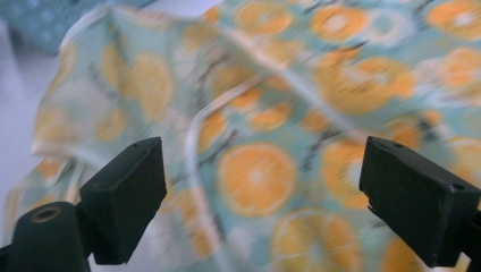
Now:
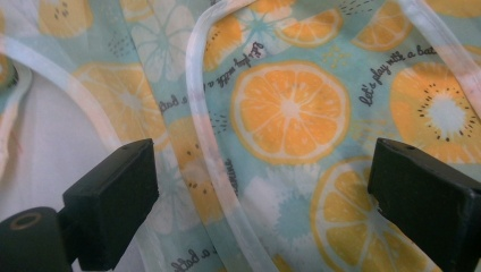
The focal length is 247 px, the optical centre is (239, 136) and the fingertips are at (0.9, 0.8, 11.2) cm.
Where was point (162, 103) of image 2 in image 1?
[172, 179]
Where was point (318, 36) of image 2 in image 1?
[275, 122]
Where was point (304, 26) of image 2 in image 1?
[266, 115]
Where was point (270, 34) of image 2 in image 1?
[242, 123]
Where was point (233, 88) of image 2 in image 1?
[218, 165]
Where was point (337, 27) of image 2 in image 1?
[288, 115]
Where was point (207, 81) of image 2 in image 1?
[200, 161]
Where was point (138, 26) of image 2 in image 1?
[155, 125]
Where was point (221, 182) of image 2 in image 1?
[211, 231]
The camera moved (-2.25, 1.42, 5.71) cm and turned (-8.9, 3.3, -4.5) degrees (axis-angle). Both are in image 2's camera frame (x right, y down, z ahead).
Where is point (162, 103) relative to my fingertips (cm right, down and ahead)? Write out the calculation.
Match in image 1: (172, 179)
Lens distortion: small
With the camera's turn undone = (172, 179) rotated by (8.9, -3.3, 4.5) degrees = (156, 135)
Disparity in y = 135 − 103 = 32 px
Pixels from centre = 135 − 136 = -1 px
Depth = (focal length × move down − pixels from centre × move ahead) ÷ disparity = (247 × 1.42 − (-1) × 5.71) ÷ 32 = (350.74 − (-5.71)) ÷ 32 = 356.45 ÷ 32 = 11.1 cm
Right of the camera = (x − centre x) × depth ÷ focal length = (162 − 239) × 11.1 ÷ 247 = -3.5 cm
Down from the camera = (y − centre y) × depth ÷ focal length = (103 − 136) × 11.1 ÷ 247 = -1.5 cm
From the fingertips = (right, down, depth) − fingertips = (-3.5, -1.5, 11.1) − (0.9, 0.8, 11.2) = (-4.4, -2.3, -0.1) cm
Would the fingertips close on that exact spot? no
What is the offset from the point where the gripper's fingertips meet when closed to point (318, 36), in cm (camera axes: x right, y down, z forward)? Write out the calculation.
Match in image 1: (275, 122)
Lens distortion: small
With the camera's turn undone = (275, 122) rotated by (8.9, -3.3, 4.5) degrees = (264, 85)
Disparity in x = 264 − 318 = -54 px
Pixels from centre = 264 − 239 = 25 px
Depth = (focal length × move right − pixels from centre × move ahead) ÷ disparity = (247 × (-2.25) − 25 × 5.71) ÷ (-54) = (-555.75 − 142.75) ÷ (-54) = -698.5 ÷ (-54) = 12.9 cm
Right of the camera = (x − centre x) × depth ÷ focal length = (318 − 239) × 12.9 ÷ 247 = 4.1 cm
Down from the camera = (y − centre y) × depth ÷ focal length = (36 − 136) × 12.9 ÷ 247 = -5.2 cm
From the fingertips = (right, down, depth) − fingertips = (4.1, -5.2, 12.9) − (0.9, 0.8, 11.2) = (3.2, -6.0, 1.7) cm
Would the fingertips close on that exact spot? no
